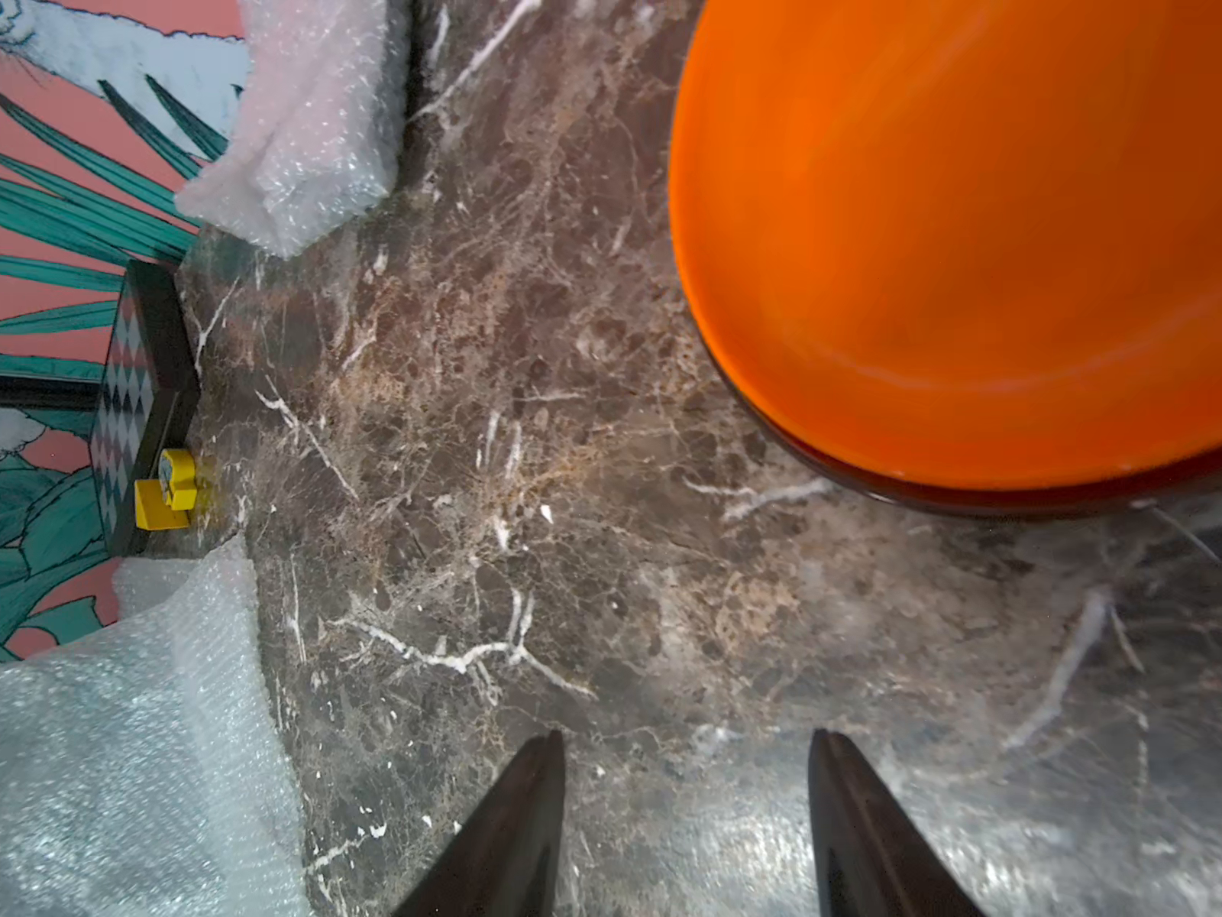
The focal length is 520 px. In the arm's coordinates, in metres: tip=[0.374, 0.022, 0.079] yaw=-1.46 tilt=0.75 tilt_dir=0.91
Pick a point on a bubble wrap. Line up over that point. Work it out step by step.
Bubble wrap: pixel (305, 166)
Spot straight below the gripper: (808, 664)
Gap right in the picture ≈ -0.229 m
Gap up in the picture ≈ 0.188 m
Picture right, in the arm's axes = (cos(yaw), sin(yaw)) = (cos(-1.46), sin(-1.46)) = (0.111, -0.994)
Picture up, in the arm's axes = (-sin(yaw), cos(yaw)) = (0.994, 0.111)
Move = gap right * picture right + gap up * picture up = -0.229 * (0.111, -0.994) + 0.188 * (0.994, 0.111) = (0.161, 0.248) m
New position = tip + move = (0.374, 0.022) + (0.161, 0.248) = (0.535, 0.270) m
Distance to move = sqrt(0.161^2 + 0.248^2) = 0.296 m
Lined up to begin with (within 0.02 m)? 0.296 >= 0.02, so no
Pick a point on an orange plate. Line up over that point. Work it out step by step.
Orange plate: pixel (1049, 234)
Spot straight below the gripper: (808, 664)
Gap right in the picture ≈ 0.058 m
Gap up in the picture ≈ 0.097 m
Picture right, in the arm's axes = (cos(yaw), sin(yaw)) = (cos(-1.46), sin(-1.46)) = (0.111, -0.994)
Picture up, in the arm's axes = (-sin(yaw), cos(yaw)) = (0.994, 0.111)
Move = gap right * picture right + gap up * picture up = 0.058 * (0.111, -0.994) + 0.097 * (0.994, 0.111) = (0.103, -0.047) m
New position = tip + move = (0.374, 0.022) + (0.103, -0.047) = (0.477, -0.025) m
Distance to move = sqrt(0.103^2 + (-0.047)^2) = 0.113 m
Lined up to begin with (within 0.02 m)? 0.113 >= 0.02, so no
